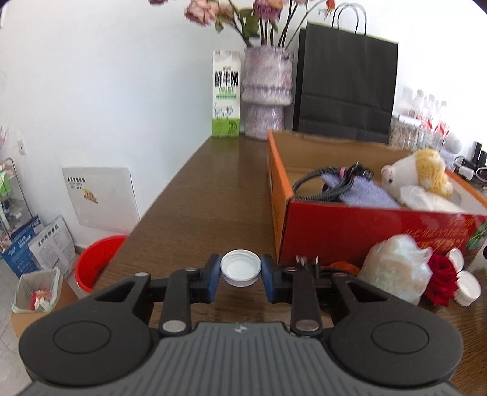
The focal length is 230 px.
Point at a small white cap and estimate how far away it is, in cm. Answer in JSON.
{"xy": [240, 268], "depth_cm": 13.3}
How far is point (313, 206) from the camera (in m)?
0.162
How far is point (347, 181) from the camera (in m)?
0.258
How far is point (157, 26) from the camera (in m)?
0.508
